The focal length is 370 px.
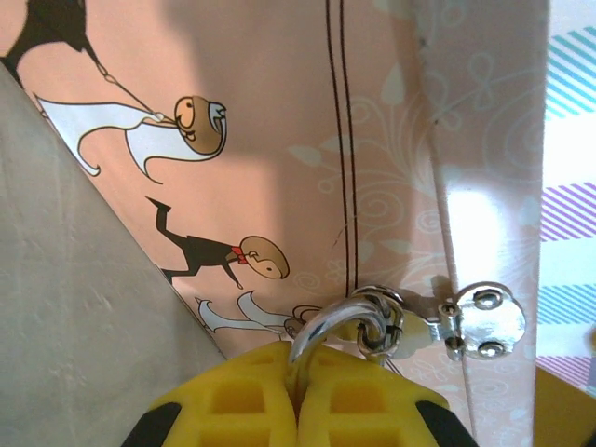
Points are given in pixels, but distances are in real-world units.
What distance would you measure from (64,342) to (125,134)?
0.04m

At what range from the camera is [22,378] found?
64 mm

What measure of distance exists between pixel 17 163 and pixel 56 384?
4.2cm

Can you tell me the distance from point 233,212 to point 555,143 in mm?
458

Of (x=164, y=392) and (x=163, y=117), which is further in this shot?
(x=164, y=392)

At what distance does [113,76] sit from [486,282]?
8.0cm

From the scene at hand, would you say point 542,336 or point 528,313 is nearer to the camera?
point 528,313

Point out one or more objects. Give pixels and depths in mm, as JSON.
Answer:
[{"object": "silver hasp", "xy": [484, 321], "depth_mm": 77}, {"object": "pink tin", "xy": [279, 140], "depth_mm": 65}, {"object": "padlock", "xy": [318, 323], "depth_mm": 78}]

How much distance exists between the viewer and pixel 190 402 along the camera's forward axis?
0.06 metres

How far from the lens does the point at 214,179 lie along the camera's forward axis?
0.07 metres

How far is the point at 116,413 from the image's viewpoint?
80 mm

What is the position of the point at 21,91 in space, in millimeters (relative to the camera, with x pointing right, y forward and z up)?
(-52, 70, 26)

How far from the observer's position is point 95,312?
0.08m

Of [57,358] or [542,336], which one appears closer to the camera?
[57,358]

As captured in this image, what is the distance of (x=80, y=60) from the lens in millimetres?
64

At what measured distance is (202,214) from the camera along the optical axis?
3.17 inches

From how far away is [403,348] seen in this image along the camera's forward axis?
88mm

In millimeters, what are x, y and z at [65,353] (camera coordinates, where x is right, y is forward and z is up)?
(-45, 71, -25)
